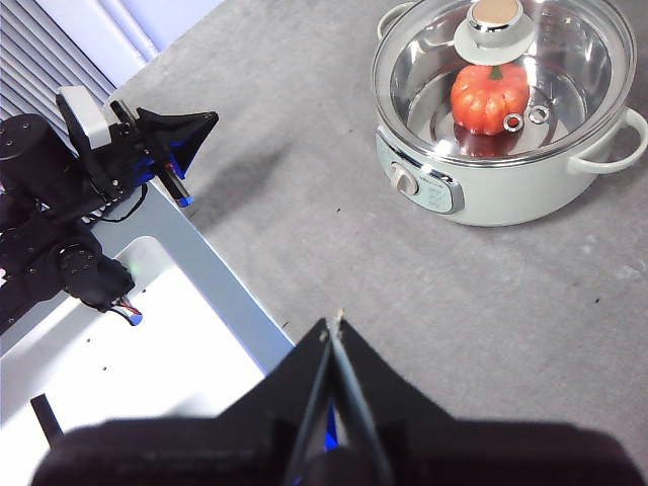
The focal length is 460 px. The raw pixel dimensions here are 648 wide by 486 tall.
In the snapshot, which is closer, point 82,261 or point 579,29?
point 579,29

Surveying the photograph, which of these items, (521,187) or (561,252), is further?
(561,252)

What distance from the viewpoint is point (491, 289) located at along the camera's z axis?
1.595ft

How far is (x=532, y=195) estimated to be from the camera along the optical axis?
438mm

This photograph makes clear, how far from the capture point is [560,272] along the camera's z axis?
18.72 inches

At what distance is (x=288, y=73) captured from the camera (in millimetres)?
702

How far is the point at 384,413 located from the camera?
80mm

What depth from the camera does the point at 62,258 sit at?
1.537 ft

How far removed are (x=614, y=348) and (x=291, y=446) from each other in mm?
461

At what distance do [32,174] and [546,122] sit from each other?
0.529 meters

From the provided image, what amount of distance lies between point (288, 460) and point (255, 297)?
0.494 meters

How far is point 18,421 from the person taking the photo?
1.839ft

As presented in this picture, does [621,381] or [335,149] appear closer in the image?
[621,381]

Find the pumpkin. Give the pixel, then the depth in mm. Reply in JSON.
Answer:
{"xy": [491, 93], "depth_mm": 462}

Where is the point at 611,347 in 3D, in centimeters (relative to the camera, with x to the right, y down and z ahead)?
(26.4, 10.1, 43.4)

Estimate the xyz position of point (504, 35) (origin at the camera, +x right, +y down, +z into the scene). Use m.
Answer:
(0.151, -0.180, 0.401)

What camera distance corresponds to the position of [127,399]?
53.7 cm

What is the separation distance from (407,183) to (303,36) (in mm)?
383
